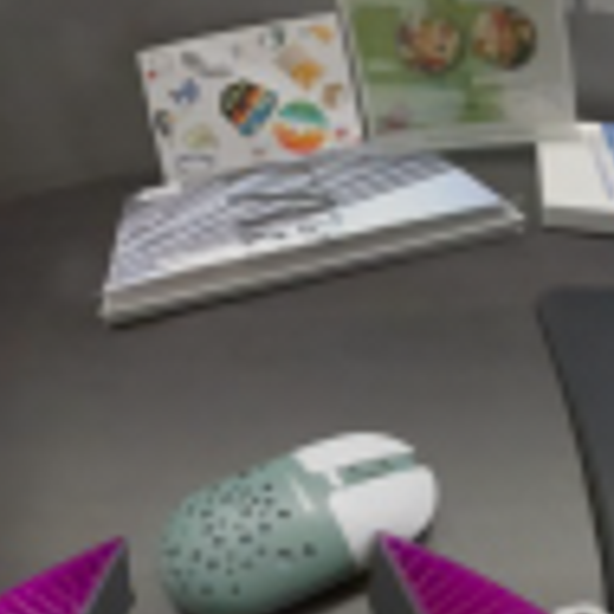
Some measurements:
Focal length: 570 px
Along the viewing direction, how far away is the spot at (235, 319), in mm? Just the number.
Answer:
352
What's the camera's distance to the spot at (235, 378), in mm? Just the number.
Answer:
303
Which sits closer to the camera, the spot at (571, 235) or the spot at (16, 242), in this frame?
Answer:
spot at (571, 235)
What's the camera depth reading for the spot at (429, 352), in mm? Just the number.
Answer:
299
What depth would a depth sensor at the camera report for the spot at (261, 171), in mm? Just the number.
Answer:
544
